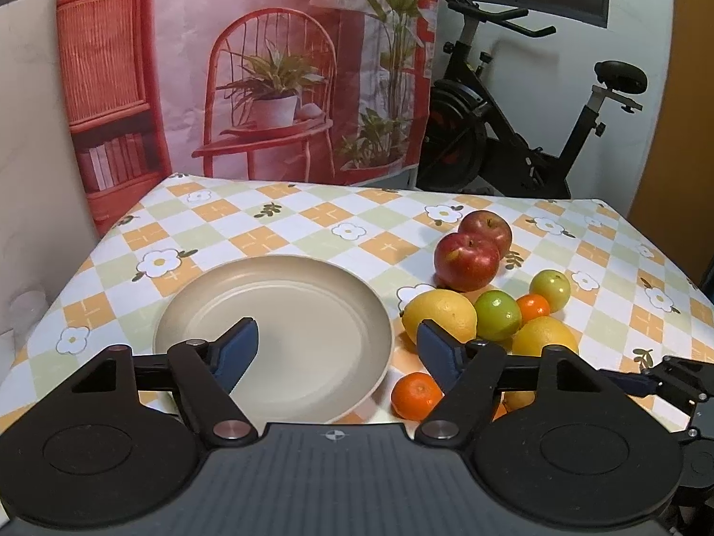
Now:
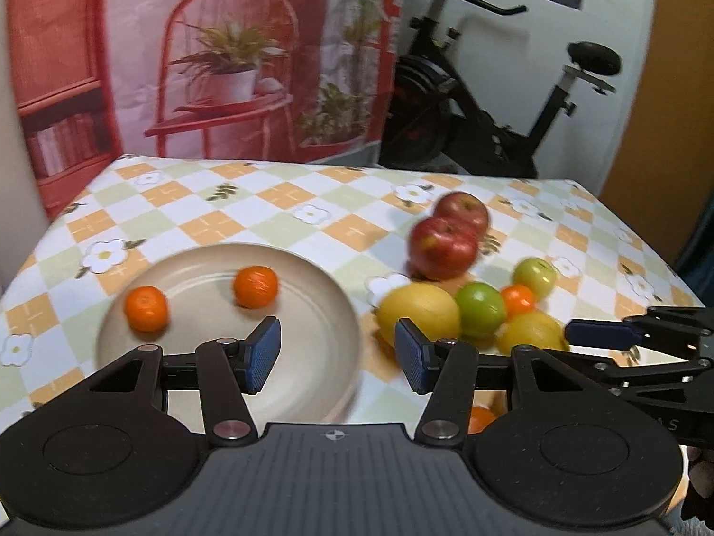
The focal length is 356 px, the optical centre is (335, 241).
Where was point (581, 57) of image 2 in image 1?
[607, 76]
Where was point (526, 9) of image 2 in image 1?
[554, 30]
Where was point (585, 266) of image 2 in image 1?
[604, 280]
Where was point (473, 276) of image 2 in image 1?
[493, 286]
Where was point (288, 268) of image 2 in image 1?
[329, 278]
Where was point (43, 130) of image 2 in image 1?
[94, 148]
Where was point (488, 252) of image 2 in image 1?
[511, 267]
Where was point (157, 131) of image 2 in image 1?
[204, 152]
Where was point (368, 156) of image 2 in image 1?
[406, 180]
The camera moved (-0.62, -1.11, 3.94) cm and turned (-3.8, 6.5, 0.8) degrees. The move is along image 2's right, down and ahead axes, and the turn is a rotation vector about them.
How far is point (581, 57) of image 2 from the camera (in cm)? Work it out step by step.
Same point in image 1: (607, 76)
Lens distortion: too large to triangulate
Depth by eye ≈ 80.3 cm
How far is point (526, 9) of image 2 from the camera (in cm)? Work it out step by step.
Same point in image 1: (554, 30)
Lens distortion: too large to triangulate
Depth by eye ≈ 102.7 cm
